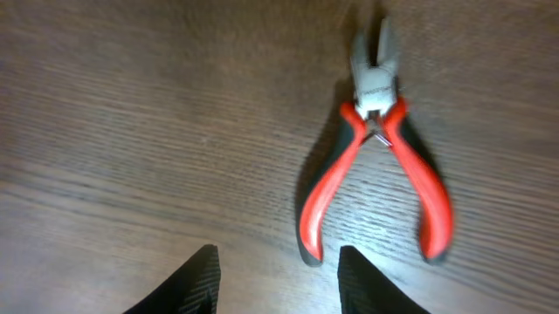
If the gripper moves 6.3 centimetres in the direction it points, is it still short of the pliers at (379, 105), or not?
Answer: No
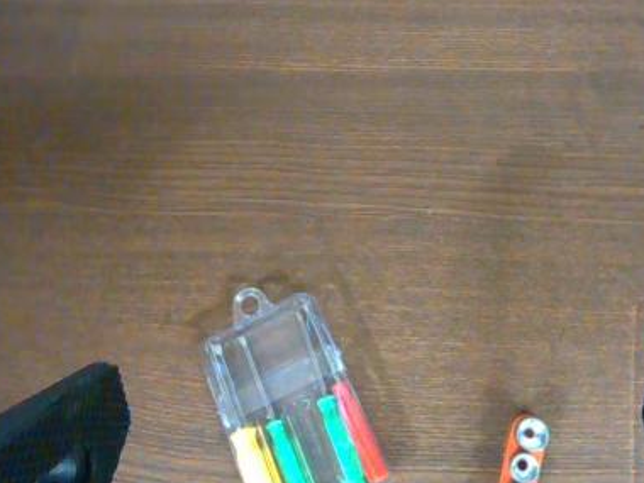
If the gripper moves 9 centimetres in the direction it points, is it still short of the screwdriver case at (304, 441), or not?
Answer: Yes
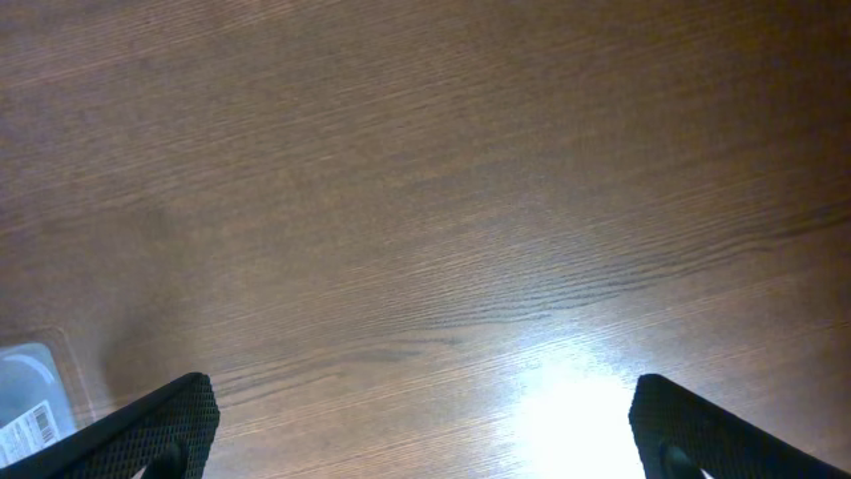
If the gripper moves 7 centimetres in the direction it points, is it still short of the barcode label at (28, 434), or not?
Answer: Yes
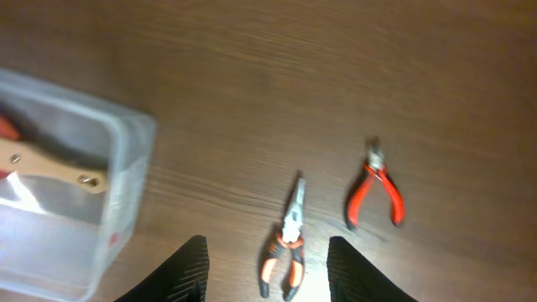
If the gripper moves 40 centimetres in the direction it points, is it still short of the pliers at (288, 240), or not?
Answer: No
